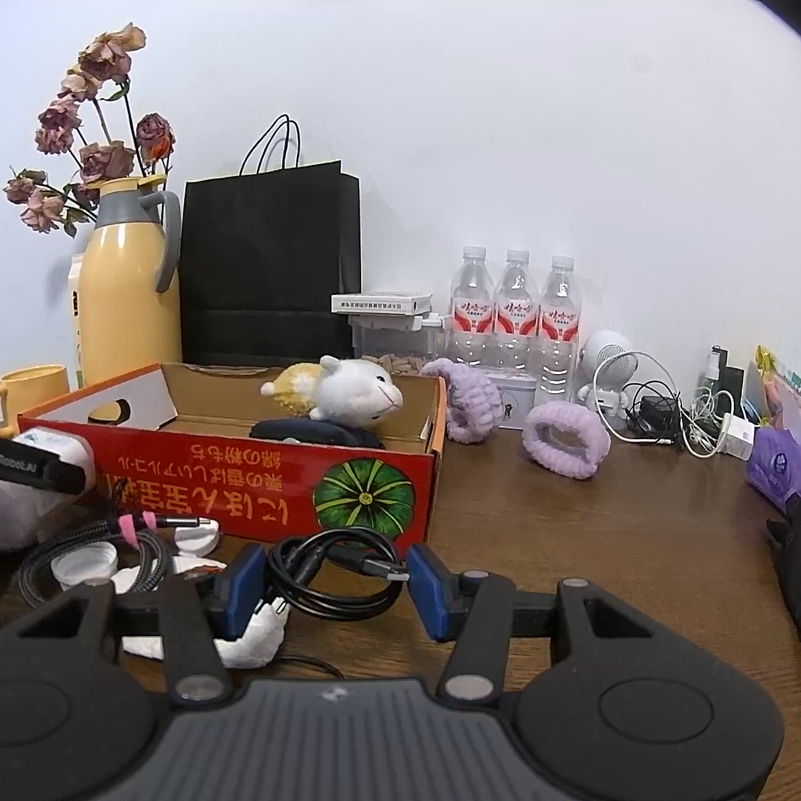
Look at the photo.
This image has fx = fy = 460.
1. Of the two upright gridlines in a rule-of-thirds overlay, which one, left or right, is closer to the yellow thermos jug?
left
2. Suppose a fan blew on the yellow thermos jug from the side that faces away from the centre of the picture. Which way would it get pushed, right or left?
right
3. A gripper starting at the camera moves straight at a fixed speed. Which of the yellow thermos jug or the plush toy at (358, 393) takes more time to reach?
the yellow thermos jug
